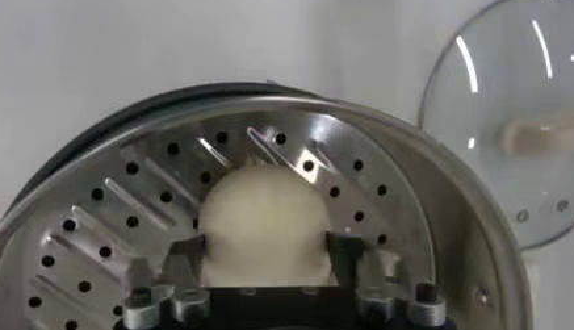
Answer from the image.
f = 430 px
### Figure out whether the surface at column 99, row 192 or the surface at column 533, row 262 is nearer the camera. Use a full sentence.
Of the surface at column 533, row 262 and the surface at column 99, row 192, the camera is closer to the surface at column 99, row 192.

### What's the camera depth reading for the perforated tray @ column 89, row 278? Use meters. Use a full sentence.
The perforated tray @ column 89, row 278 is at a depth of 0.234 m.

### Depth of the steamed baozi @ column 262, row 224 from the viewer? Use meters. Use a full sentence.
Judging by eye, the steamed baozi @ column 262, row 224 is 0.233 m from the camera.

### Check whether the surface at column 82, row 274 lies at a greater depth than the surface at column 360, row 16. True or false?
false

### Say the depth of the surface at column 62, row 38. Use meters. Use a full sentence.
The camera is separated from the surface at column 62, row 38 by 0.333 m.

